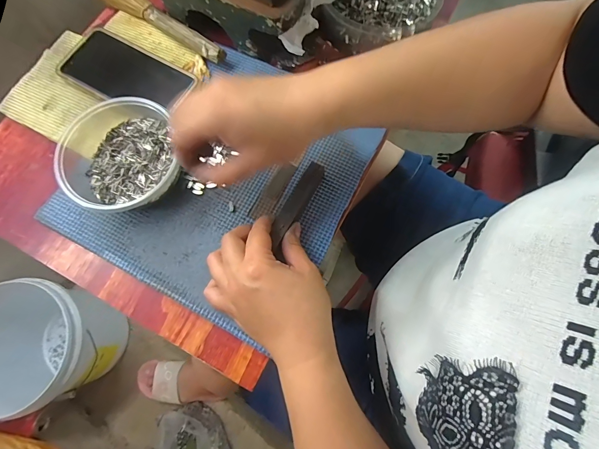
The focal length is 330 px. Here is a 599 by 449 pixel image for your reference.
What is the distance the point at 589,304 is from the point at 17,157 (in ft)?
1.696

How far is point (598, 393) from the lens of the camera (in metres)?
0.147

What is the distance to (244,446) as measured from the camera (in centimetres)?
85.7

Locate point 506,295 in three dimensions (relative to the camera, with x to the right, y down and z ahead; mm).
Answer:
(123, 42, 194)

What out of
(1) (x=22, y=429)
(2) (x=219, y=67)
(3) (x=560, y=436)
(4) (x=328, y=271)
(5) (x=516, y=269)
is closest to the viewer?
(3) (x=560, y=436)

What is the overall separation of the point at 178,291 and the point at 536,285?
0.912 ft

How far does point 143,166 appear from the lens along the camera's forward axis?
32.2 centimetres

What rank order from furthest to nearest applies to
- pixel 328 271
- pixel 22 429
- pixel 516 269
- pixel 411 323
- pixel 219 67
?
pixel 328 271 → pixel 22 429 → pixel 219 67 → pixel 411 323 → pixel 516 269

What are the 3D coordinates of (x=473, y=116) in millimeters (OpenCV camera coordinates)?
(144, -90, 271)

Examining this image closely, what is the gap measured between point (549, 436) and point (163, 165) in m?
0.337

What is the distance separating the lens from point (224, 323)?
298 mm

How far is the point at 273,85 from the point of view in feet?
0.752

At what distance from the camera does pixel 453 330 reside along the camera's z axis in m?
0.215

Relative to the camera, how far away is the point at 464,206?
452mm

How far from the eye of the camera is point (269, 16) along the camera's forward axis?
0.320m

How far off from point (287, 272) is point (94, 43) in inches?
14.28

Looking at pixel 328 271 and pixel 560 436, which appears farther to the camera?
pixel 328 271

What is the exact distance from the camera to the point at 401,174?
46.1 cm

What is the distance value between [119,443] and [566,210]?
1115 mm

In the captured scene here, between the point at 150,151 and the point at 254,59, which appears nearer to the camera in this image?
the point at 150,151

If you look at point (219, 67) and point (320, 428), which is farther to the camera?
point (219, 67)

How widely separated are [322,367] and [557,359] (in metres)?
0.140

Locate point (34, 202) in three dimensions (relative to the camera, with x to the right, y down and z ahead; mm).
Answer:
(-283, -23, 350)
